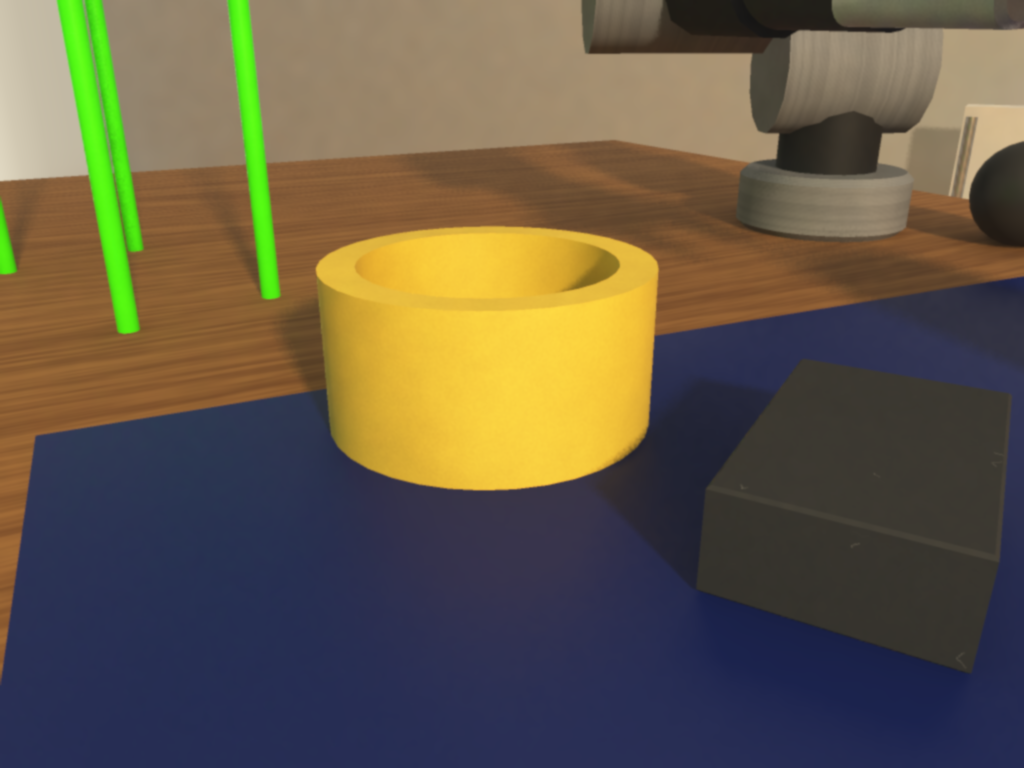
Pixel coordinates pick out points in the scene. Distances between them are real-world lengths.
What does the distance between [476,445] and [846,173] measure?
1.194ft

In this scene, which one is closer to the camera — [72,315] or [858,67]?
[72,315]

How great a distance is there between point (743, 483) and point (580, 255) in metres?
0.120

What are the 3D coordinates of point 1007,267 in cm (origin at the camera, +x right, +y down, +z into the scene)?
(25.1, -5.9, 43.1)

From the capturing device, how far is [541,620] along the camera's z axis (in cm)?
17.0

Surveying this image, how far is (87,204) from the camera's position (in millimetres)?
599

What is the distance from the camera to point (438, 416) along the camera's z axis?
0.699ft

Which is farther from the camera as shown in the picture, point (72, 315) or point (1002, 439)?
point (72, 315)

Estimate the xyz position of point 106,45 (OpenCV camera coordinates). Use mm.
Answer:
(-204, -171, 430)

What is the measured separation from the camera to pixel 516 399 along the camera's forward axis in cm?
21.0

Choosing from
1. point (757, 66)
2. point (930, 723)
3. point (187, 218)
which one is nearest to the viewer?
point (930, 723)

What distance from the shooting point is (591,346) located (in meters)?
0.213

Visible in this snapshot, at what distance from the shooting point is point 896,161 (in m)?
2.626

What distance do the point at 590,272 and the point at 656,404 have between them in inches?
1.84

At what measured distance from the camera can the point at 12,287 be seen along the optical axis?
0.400m

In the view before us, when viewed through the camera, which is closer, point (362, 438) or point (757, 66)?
point (362, 438)

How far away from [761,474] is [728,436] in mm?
76

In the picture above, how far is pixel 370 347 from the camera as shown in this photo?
0.215m

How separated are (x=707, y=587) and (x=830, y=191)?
1.171ft

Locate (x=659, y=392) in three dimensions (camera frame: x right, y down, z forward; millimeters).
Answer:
(48, 3, 279)

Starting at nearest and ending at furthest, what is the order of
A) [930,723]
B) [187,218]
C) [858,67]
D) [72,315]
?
[930,723] < [72,315] < [858,67] < [187,218]

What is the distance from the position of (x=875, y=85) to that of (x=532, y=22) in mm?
2875

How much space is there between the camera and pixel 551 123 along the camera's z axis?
318.4cm
